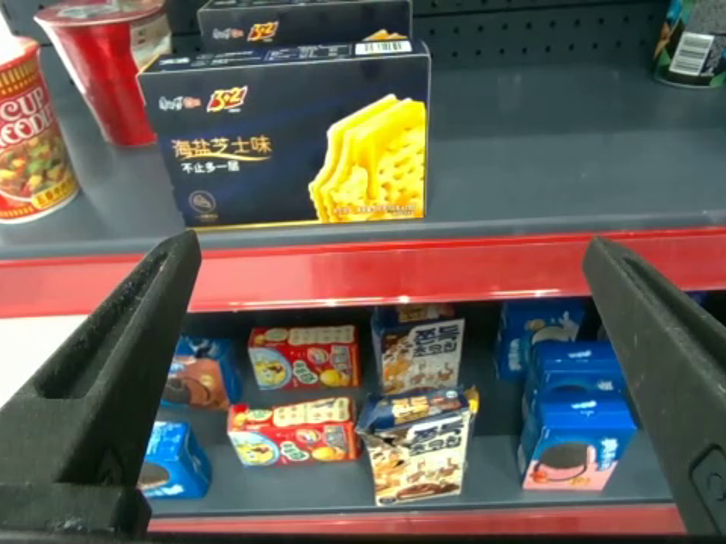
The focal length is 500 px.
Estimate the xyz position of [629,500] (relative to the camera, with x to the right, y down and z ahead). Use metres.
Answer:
(0.301, 0.259, 0.558)

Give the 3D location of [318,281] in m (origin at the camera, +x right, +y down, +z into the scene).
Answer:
(-0.028, 0.006, 0.314)

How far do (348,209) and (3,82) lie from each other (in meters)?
0.22

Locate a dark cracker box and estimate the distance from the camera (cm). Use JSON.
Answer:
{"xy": [304, 133], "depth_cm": 28.2}

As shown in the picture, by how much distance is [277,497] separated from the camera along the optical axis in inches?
22.49

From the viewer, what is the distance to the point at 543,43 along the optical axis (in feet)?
1.55

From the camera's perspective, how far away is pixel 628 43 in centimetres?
47.8

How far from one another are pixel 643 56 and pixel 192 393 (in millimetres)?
638

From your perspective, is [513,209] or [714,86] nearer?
[513,209]

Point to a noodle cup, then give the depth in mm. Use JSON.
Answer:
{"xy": [2, 118], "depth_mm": 297}

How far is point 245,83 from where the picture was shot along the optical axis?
264mm

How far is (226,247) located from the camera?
0.31 metres

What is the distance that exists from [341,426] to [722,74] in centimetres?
49.7

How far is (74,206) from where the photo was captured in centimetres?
34.4

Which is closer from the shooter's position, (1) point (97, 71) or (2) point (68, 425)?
(2) point (68, 425)

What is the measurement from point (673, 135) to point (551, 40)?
170 millimetres

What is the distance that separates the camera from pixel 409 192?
12.03 inches

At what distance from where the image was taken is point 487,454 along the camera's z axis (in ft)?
1.98

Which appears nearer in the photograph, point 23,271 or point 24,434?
point 24,434
